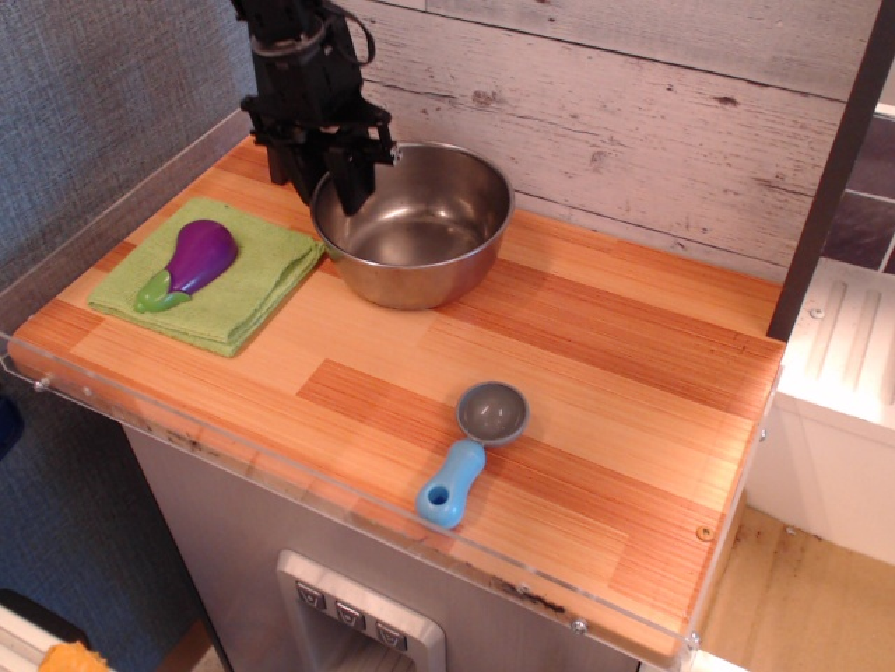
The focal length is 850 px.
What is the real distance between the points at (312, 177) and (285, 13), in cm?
11.1
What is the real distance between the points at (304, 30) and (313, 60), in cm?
1.9
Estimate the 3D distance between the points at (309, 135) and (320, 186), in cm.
4.3
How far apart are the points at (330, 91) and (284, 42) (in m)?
0.040
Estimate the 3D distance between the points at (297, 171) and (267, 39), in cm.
8.6
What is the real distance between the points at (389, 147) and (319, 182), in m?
0.074
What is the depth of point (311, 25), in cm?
44.5
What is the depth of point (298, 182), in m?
0.509
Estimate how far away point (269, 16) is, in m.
0.429
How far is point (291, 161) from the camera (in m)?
0.497
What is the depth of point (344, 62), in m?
0.473
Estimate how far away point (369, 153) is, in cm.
47.3
